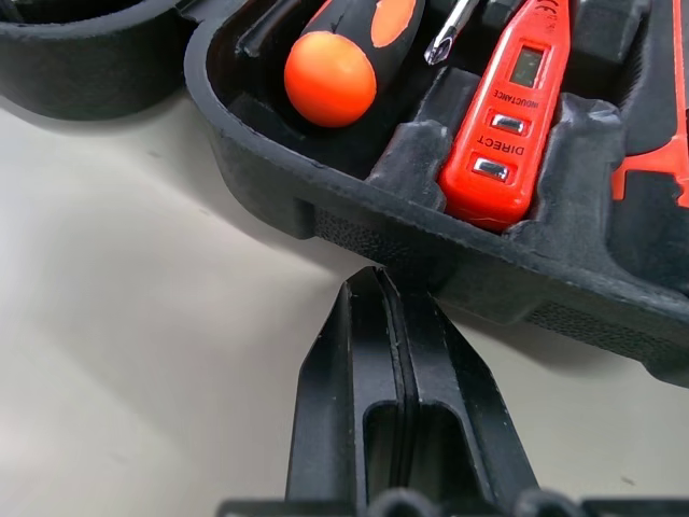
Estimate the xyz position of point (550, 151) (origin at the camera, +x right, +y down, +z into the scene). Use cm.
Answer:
(4.6, -2.4, 9.4)

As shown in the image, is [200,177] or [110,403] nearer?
[110,403]

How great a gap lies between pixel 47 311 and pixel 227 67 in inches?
2.62

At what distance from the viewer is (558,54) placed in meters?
0.110

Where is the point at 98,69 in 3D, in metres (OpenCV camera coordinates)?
(-0.056, -0.043, 0.095)

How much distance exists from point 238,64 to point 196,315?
58 mm

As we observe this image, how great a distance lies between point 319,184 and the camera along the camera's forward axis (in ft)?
0.255

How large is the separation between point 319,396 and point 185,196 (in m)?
0.069

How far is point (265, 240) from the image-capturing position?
0.344 feet

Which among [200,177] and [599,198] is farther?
[200,177]

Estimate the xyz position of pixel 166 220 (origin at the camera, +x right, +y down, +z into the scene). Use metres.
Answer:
(-0.044, -0.009, 0.103)

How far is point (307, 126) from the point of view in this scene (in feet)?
0.362

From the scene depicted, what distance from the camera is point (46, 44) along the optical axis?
0.283ft

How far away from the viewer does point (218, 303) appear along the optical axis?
9.7 cm

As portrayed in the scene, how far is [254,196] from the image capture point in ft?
0.296

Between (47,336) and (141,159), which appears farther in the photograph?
(141,159)

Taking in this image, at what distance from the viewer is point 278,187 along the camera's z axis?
0.085m

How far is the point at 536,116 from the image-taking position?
0.099 m

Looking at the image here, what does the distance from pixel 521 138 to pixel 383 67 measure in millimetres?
38

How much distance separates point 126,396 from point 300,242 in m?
0.051

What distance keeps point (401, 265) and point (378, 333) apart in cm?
2.5
